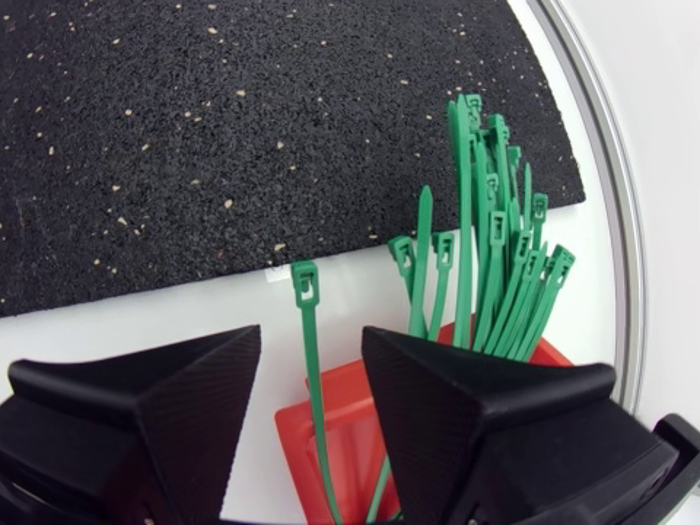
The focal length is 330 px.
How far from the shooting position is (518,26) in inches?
10.59

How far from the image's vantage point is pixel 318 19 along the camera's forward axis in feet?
0.640

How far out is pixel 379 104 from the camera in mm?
207

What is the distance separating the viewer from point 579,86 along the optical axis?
11.90 inches

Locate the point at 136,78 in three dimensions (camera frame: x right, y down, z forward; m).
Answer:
(-0.135, -0.118, 0.155)

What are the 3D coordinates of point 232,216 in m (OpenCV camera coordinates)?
(-0.065, -0.026, 0.176)

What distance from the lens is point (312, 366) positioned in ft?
0.382

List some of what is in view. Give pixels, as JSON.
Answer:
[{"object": "box", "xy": [344, 428]}]

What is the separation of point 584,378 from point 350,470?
20.2 cm

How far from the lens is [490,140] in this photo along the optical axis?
130 millimetres

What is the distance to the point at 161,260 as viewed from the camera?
0.163 m

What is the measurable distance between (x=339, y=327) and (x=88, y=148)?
19.7 cm

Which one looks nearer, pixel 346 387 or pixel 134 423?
pixel 134 423

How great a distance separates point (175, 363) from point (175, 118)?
162mm

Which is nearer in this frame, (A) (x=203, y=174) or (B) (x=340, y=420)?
(B) (x=340, y=420)

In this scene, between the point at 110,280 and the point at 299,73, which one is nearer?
the point at 110,280

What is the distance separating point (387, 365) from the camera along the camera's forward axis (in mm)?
106

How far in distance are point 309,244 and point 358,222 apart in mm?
33
